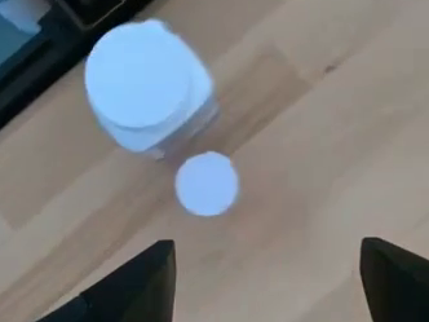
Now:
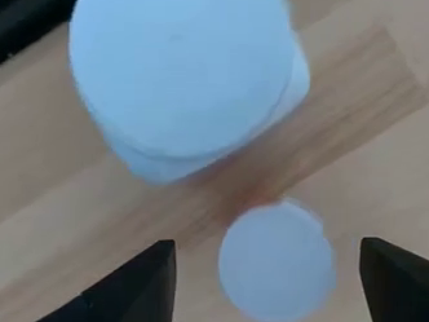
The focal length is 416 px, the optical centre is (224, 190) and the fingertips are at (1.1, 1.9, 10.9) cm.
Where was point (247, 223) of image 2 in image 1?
[190, 165]
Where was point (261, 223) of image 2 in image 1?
[197, 163]
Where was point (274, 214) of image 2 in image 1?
[204, 157]
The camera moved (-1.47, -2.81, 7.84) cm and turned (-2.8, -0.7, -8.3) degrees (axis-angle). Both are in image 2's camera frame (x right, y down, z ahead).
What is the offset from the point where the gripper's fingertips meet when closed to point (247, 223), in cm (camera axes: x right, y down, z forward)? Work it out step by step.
Match in image 1: (190, 165)
Lens distortion: small
With the camera's turn undone = (190, 165) rotated by (2.8, 0.7, 8.3) degrees = (200, 140)
Disparity in y = 140 - 223 = -83 px
Pixels from centre = 140 - 190 = -50 px
Depth = (focal length × move down - pixels from centre × move ahead) / disparity = (416 × (-2.81) - (-50) × 7.84) / (-83) = (-1168.96 - (-392)) / (-83) = -776.96 / (-83) = 9.4 cm
Right of the camera = (x - centre x) × depth / focal length = (247 - 224) × 9.4 / 416 = 0.5 cm
Down from the camera = (y - centre y) × depth / focal length = (223 - 190) × 9.4 / 416 = 0.7 cm
Offset = (right, down, depth) - fingertips = (0.5, 0.7, 9.4) - (1.1, 1.9, 10.9) = (-0.6, -1.2, -1.5) cm
Between the fingers? maybe
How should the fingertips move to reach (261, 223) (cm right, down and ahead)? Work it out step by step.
Match in image 1: (197, 163)
Lens distortion: small
With the camera's turn undone = (197, 163) rotated by (2.8, 0.7, 8.3) degrees = (208, 139)
Disparity in y = 139 - 223 = -84 px
Pixels from centre = 139 - 190 = -51 px
Depth = (focal length × move down - pixels from centre × move ahead) / disparity = (416 × (-2.81) - (-51) × 7.84) / (-84) = (-1168.96 - (-399.84)) / (-84) = -769.12 / (-84) = 9.2 cm
Right of the camera = (x - centre x) × depth / focal length = (261 - 224) × 9.2 / 416 = 0.8 cm
Down from the camera = (y - centre y) × depth / focal length = (223 - 190) × 9.2 / 416 = 0.7 cm
Offset = (right, down, depth) - fingertips = (0.8, 0.7, 9.2) - (1.1, 1.9, 10.9) = (-0.3, -1.2, -1.7) cm
Between the fingers? maybe
